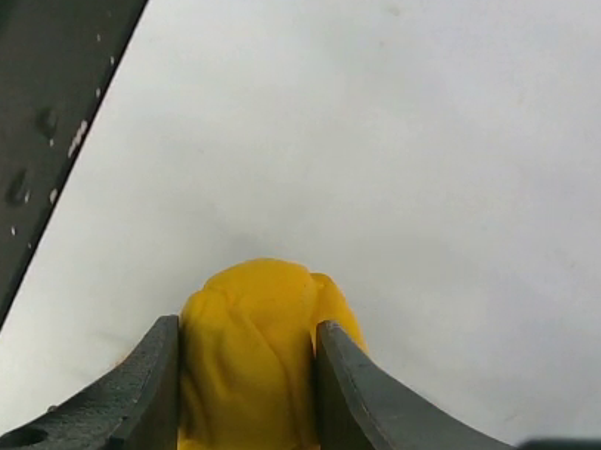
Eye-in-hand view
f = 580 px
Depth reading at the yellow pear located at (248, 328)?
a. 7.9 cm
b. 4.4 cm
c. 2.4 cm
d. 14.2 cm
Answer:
d. 14.2 cm
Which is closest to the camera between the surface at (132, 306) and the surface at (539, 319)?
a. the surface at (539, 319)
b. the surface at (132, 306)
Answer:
b. the surface at (132, 306)
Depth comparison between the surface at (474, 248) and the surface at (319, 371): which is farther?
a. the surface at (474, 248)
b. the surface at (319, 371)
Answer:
a. the surface at (474, 248)
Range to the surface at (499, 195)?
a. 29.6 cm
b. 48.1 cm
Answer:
a. 29.6 cm
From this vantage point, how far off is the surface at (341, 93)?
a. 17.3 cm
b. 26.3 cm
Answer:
b. 26.3 cm
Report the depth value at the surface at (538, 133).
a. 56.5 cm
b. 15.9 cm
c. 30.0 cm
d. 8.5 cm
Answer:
c. 30.0 cm
